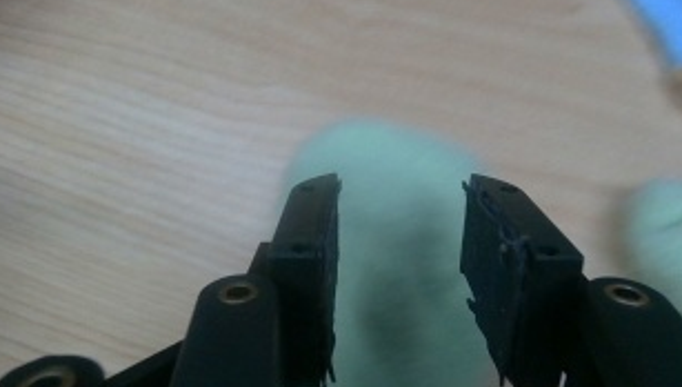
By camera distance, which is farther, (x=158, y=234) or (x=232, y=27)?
(x=232, y=27)

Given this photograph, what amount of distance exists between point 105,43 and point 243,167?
0.096 metres

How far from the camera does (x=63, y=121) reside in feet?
0.626

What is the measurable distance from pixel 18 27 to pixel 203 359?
234 millimetres

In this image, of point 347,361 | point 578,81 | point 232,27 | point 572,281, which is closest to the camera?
point 572,281

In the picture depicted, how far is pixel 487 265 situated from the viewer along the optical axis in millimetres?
79

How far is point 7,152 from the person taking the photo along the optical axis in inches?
7.25

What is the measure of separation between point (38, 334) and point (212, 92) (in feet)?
0.341

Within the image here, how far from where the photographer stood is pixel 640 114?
179 millimetres

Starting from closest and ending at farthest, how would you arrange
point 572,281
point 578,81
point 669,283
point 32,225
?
point 572,281, point 669,283, point 32,225, point 578,81

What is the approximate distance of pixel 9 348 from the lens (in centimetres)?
14.5

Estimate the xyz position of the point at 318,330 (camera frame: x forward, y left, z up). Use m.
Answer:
(0.067, 0.003, -0.019)

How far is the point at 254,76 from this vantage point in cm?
19.9

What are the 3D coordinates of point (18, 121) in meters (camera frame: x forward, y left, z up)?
(0.192, 0.126, 0.028)

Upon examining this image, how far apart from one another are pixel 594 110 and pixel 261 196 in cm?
13.0

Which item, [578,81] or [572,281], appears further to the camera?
[578,81]

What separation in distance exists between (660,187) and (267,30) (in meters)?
0.167

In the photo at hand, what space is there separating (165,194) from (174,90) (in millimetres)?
50

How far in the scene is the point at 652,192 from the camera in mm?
161

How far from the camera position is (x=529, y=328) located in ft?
0.223

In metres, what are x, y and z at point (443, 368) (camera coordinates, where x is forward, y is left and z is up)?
(0.104, -0.022, -0.038)

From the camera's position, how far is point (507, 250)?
7.1 cm

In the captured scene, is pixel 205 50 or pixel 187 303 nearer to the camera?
pixel 187 303
